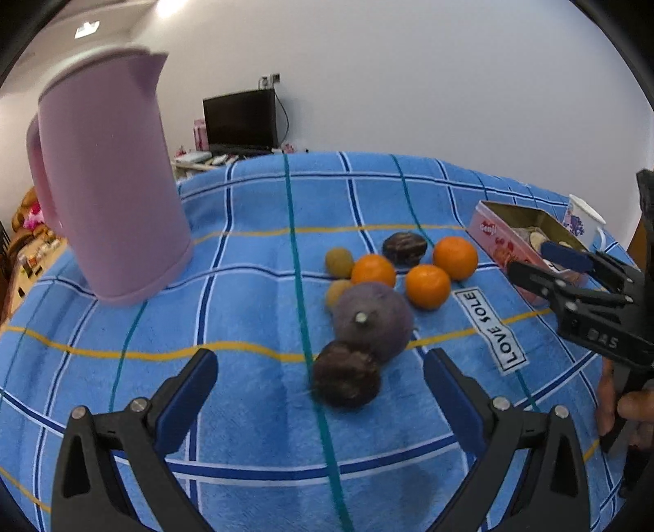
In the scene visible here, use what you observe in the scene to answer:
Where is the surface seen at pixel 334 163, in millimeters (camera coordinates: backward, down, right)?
(-307, -154, 18)

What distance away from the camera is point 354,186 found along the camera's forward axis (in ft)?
0.987

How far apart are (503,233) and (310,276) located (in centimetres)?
22.7

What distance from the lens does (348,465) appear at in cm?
10.5

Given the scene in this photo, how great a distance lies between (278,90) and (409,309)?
179.6 centimetres

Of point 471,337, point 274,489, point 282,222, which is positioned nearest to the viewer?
point 274,489

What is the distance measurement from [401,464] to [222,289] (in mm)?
171

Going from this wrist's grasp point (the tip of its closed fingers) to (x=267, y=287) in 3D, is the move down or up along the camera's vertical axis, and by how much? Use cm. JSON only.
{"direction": "up", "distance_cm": 2.9}

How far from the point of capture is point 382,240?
0.876 feet

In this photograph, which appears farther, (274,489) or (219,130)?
(219,130)

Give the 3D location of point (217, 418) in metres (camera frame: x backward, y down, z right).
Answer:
(-0.114, 0.076, -0.056)

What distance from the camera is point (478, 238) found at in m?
0.276

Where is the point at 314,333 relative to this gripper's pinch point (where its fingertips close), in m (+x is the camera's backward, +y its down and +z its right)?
(-0.042, 0.003, -0.004)

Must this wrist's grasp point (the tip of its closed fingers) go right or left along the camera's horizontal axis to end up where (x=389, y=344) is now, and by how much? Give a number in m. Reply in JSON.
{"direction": "right", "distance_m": 0.039}

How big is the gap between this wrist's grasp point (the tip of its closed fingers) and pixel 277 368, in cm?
3.7

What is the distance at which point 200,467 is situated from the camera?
93 mm

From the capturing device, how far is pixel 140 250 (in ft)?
0.577

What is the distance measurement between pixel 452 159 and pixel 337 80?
800 mm

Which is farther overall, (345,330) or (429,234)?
(429,234)

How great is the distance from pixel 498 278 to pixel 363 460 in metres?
0.234

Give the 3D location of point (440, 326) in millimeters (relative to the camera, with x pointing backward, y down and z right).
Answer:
(-180, 37, 95)

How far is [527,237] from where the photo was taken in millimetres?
300

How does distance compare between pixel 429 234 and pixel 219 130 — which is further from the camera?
pixel 219 130

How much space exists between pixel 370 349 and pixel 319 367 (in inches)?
1.15

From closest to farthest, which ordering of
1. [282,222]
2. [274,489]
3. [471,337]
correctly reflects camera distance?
[274,489]
[471,337]
[282,222]

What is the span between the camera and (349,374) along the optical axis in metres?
0.121

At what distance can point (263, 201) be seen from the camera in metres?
0.284
